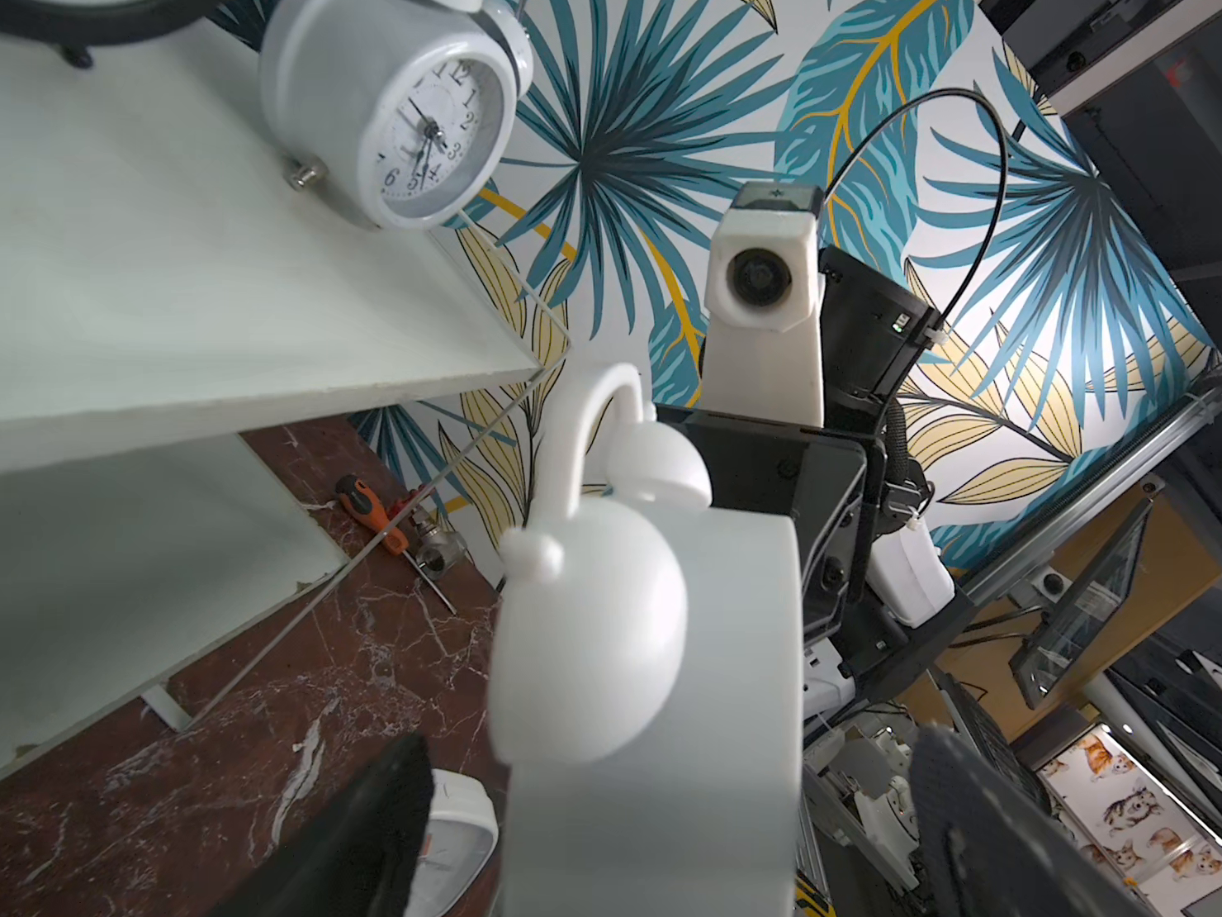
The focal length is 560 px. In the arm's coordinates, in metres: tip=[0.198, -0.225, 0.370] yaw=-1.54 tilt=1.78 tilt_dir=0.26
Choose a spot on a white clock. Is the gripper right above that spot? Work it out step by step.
White clock: at (393, 58)
Going straight down, the gripper lands at: (546, 860)
Error right in the picture ≈ -0.175 m
Error up in the picture ≈ 0.115 m
Picture right, in the arm's axes = (cos(yaw), sin(yaw)) = (cos(-1.54), sin(-1.54)) = (0.031, -1.000)
Picture up, in the arm's axes = (-sin(yaw), cos(yaw)) = (1.000, 0.031)
Move = error right × picture right + error up × picture up = -0.175 × (0.031, -1.000) + 0.115 × (1.000, 0.031) = (0.110, 0.179) m
Target = tip + move = (0.198, -0.225) + (0.110, 0.179) = (0.308, -0.046) m
Length of the move = √(0.110² + 0.179²) = 0.210 m
Lined up (within 0.02 m)? 0.210 ≥ 0.02, so no
